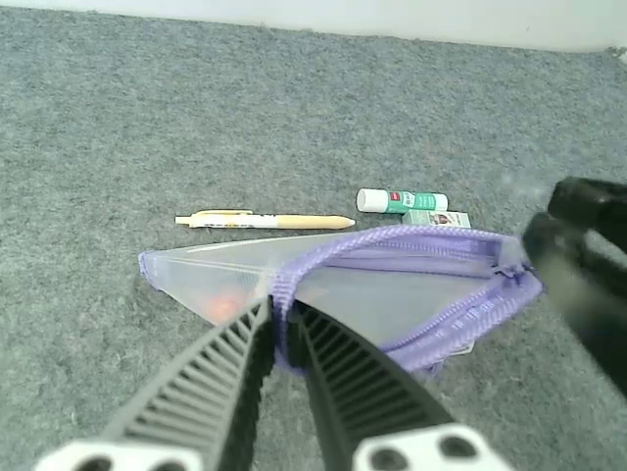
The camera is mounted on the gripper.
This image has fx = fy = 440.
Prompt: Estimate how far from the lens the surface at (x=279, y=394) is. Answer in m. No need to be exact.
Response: approx. 0.30 metres

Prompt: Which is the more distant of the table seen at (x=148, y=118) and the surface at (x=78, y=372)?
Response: the table seen at (x=148, y=118)

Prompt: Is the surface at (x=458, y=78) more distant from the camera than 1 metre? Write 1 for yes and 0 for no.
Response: 0

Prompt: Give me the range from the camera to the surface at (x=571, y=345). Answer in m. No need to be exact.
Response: approx. 0.38 metres

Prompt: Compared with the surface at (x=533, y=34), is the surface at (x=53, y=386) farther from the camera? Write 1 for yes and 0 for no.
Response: 0

